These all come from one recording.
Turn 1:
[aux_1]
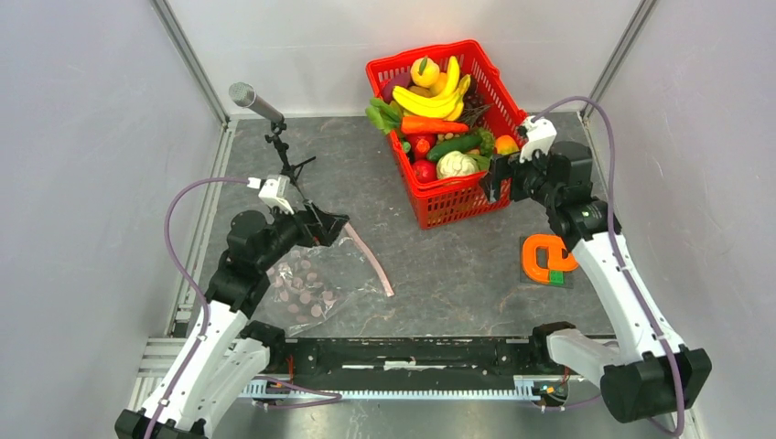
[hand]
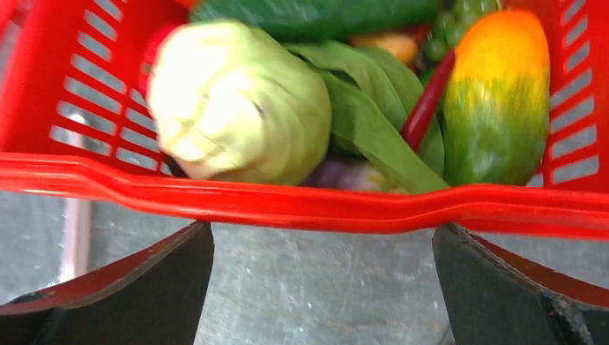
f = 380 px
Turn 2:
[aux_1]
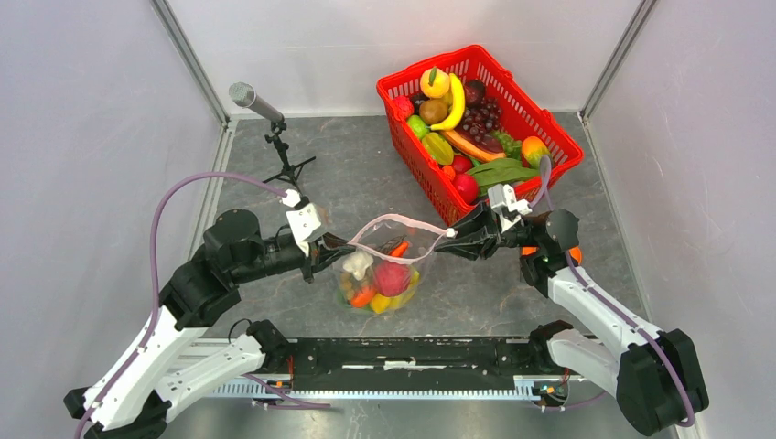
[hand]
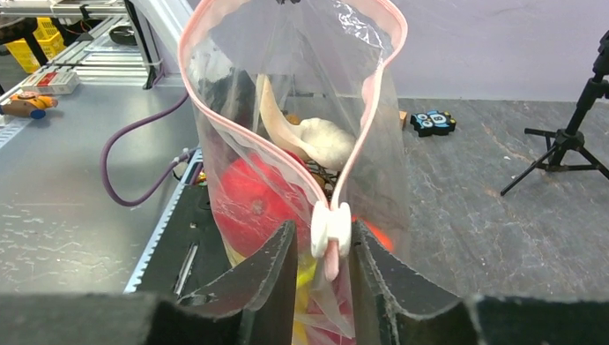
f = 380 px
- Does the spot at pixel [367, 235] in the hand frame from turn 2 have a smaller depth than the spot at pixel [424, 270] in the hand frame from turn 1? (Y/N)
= Y
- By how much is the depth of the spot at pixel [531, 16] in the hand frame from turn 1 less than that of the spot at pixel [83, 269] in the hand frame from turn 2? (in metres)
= 0.256
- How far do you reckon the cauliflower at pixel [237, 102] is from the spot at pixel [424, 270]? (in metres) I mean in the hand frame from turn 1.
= 0.276
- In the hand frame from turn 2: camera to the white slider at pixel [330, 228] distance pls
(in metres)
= 0.130
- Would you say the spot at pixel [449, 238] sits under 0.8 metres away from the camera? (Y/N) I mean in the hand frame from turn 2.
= Y
